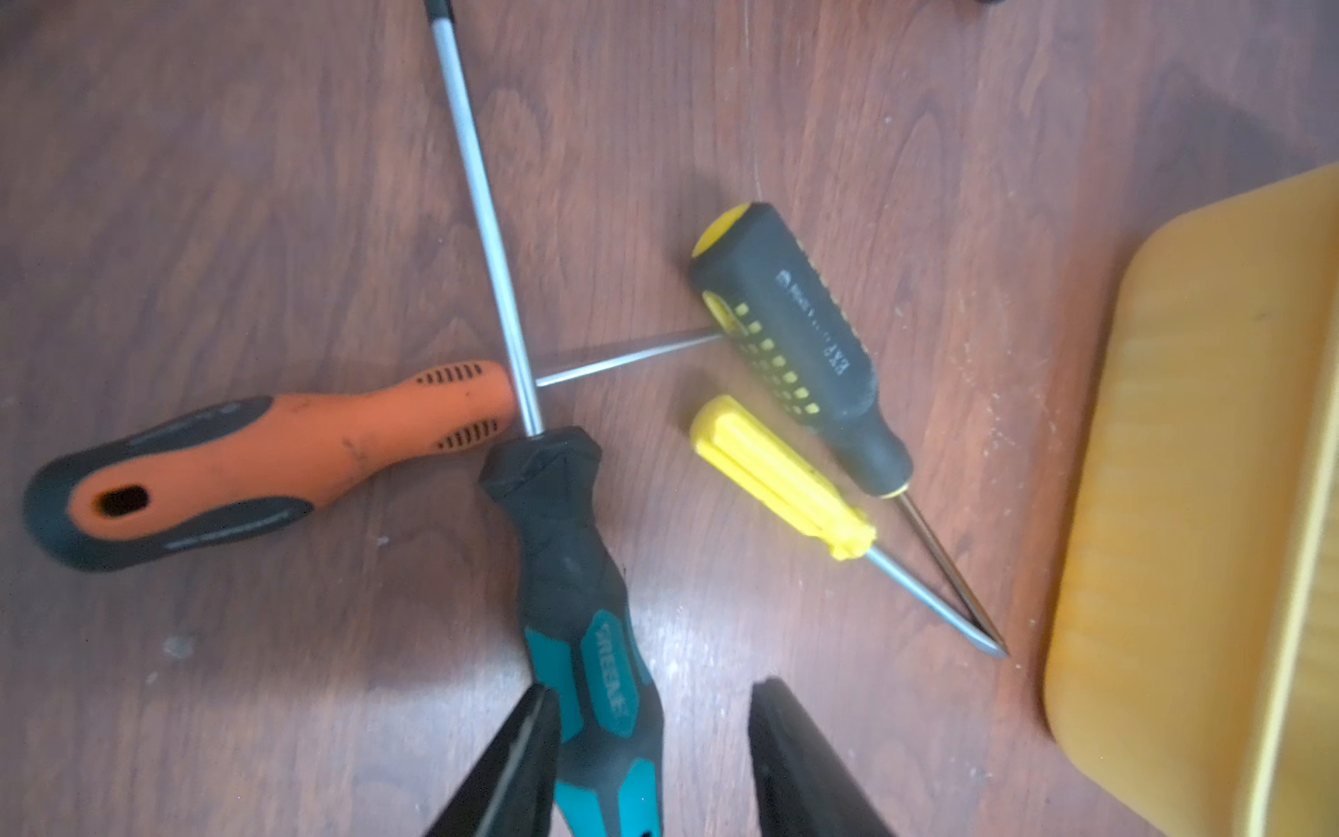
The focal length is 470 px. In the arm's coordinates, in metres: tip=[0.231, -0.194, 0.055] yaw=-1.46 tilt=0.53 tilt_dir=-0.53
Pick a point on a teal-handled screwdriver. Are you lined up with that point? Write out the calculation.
Teal-handled screwdriver: at (579, 616)
Spot straight below the gripper: (634, 654)
Offset right in the picture ≈ -0.013 m
Offset up in the picture ≈ 0.010 m
Picture right, in the arm's axes = (cos(yaw), sin(yaw)) = (cos(-1.46), sin(-1.46)) = (0.111, -0.994)
Picture up, in the arm's axes = (-sin(yaw), cos(yaw)) = (0.994, 0.111)
Move = offset right * picture right + offset up * picture up = -0.013 * (0.111, -0.994) + 0.010 * (0.994, 0.111) = (0.008, 0.014) m
Goal = tip + move = (0.231, -0.194) + (0.008, 0.014) = (0.239, -0.180) m
Distance to move = sqrt(0.008^2 + 0.014^2) = 0.016 m
Lined up (within 0.02 m)? 0.016 < 0.02, so yes
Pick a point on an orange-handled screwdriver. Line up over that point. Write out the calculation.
Orange-handled screwdriver: at (290, 464)
Spot straight below the gripper: (634, 654)
Offset right in the picture ≈ -0.068 m
Offset up in the picture ≈ 0.045 m
Picture right, in the arm's axes = (cos(yaw), sin(yaw)) = (cos(-1.46), sin(-1.46)) = (0.111, -0.994)
Picture up, in the arm's axes = (-sin(yaw), cos(yaw)) = (0.994, 0.111)
Move = offset right * picture right + offset up * picture up = -0.068 * (0.111, -0.994) + 0.045 * (0.994, 0.111) = (0.037, 0.073) m
Goal = tip + move = (0.231, -0.194) + (0.037, 0.073) = (0.268, -0.121) m
Distance to move = sqrt(0.037^2 + 0.073^2) = 0.082 m
Already lined up (within 0.02 m)? 0.082 >= 0.02, so no
